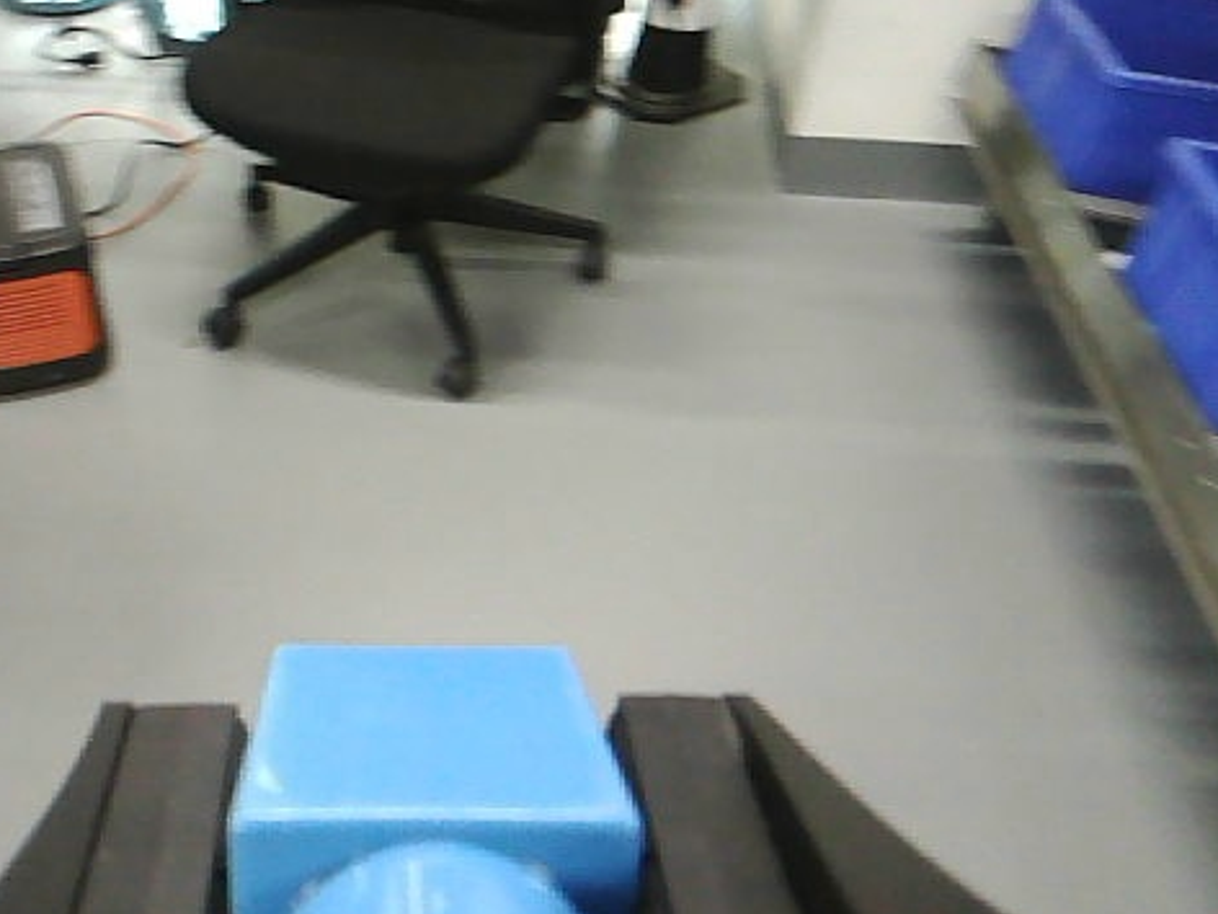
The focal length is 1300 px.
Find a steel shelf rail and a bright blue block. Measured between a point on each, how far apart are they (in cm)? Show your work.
Steel shelf rail: pixel (1193, 491), depth ≈ 128.8 cm
Bright blue block: pixel (385, 747), depth ≈ 10.0 cm
Gap across the image ≈ 76.1 cm
Depth gap = 128.8 - 10.0 = 118.8 cm
Total distance = √(gap across the image² + depth gap²) = √(76.1² + 118.8²) = 141.1 cm
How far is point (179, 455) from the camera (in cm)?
177.3
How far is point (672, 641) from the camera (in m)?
1.557
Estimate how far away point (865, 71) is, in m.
2.164
